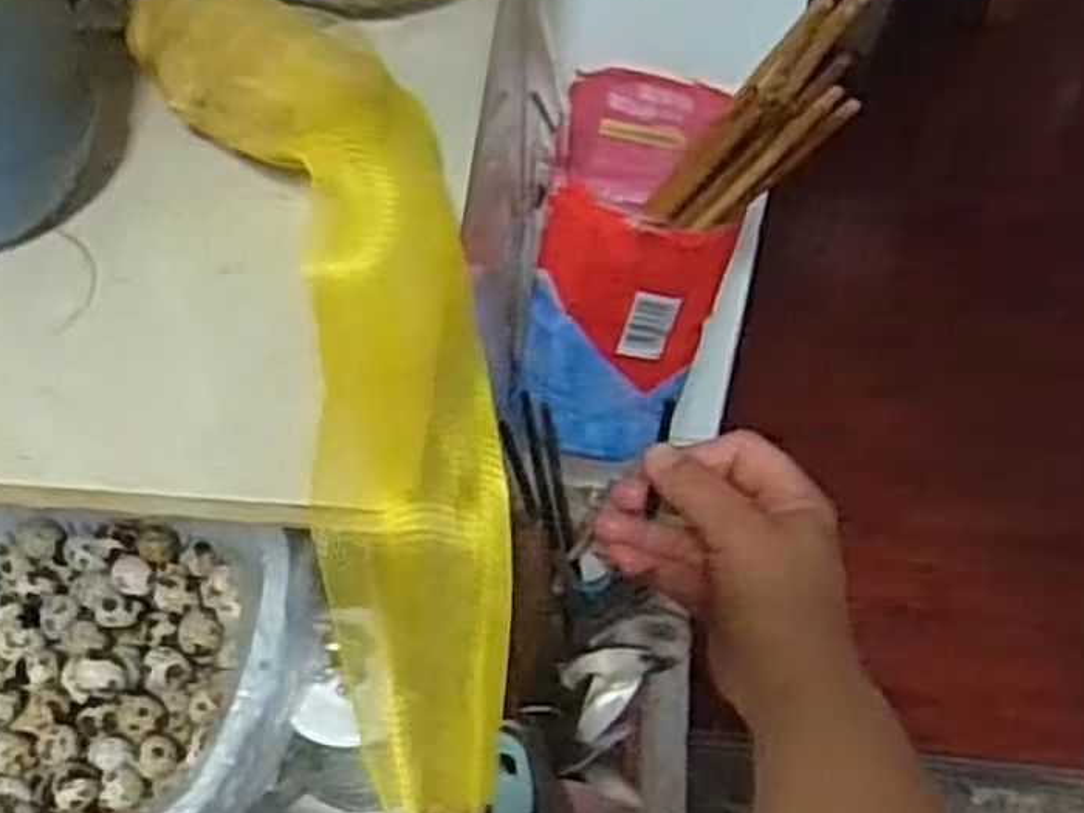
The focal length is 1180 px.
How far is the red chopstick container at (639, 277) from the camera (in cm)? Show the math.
Edges: (668, 75), (587, 460)
Actual size ≈ 17.4 cm
Apparent size = √((668 − 587)² + (460 − 75)²) = 393 px
Distance = focal length × actual size ÷ apparent size = 1180 × 17.4 ÷ 393 = 52.2 cm
